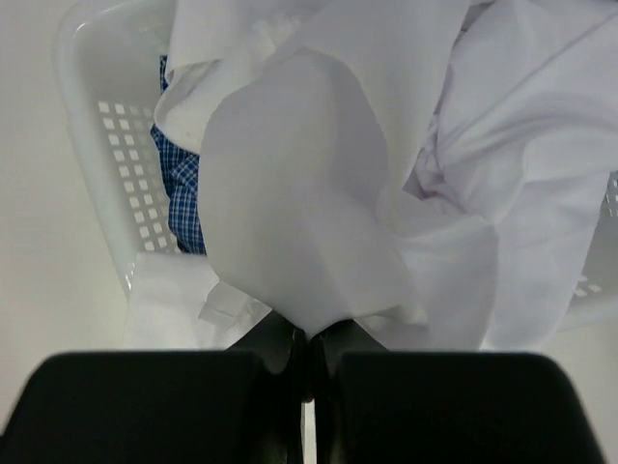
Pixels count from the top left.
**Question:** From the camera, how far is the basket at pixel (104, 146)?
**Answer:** 23.3 cm

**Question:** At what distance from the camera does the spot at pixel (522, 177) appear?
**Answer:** 19.7 cm

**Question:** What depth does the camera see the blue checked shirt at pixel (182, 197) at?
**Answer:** 25.2 cm

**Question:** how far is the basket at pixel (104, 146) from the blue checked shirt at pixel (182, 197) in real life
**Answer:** 5.5 cm

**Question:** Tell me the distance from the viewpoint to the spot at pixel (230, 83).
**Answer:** 20.3 cm

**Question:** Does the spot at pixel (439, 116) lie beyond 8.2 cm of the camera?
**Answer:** yes

